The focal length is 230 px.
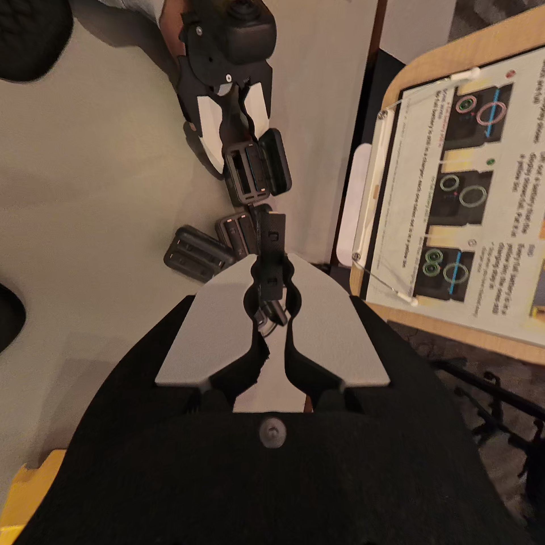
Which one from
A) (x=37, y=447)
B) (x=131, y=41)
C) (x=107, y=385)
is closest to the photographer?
(x=107, y=385)

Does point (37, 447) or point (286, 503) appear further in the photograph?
point (37, 447)

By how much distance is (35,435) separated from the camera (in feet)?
1.001

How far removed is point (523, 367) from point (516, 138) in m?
3.154

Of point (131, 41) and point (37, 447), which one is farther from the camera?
point (37, 447)

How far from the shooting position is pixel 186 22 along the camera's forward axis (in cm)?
20.8

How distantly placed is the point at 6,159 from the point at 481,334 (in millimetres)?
558

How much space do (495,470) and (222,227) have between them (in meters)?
3.764

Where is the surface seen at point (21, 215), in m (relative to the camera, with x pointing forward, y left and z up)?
(0.269, 0.295, 0.067)

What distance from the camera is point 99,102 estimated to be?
0.914 feet

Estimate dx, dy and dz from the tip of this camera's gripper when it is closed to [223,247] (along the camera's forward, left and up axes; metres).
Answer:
(0.133, 0.060, 0.022)

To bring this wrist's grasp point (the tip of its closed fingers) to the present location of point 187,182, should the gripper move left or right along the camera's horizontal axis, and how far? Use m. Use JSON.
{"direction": "left", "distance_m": 0.122}

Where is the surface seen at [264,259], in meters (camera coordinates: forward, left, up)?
(0.141, 0.005, 0.008)

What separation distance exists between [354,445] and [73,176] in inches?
15.06

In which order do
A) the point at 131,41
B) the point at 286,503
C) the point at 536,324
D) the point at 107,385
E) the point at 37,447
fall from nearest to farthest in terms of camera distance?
the point at 286,503 → the point at 107,385 → the point at 536,324 → the point at 131,41 → the point at 37,447

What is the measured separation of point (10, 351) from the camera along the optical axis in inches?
11.15

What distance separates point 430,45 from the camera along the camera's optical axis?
43.9cm

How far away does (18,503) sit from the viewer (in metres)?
0.240

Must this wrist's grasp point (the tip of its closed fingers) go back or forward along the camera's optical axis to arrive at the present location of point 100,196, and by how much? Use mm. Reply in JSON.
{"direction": "forward", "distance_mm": 149}

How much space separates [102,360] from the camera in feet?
1.053

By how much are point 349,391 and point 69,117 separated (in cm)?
39.8

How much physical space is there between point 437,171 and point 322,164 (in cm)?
17.9

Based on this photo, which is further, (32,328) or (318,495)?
(32,328)

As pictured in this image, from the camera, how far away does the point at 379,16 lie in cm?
39.5

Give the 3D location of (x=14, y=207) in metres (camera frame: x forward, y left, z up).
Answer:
(0.266, 0.300, 0.075)

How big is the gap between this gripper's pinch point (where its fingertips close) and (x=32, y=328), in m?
0.344

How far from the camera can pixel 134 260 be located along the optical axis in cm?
31.7
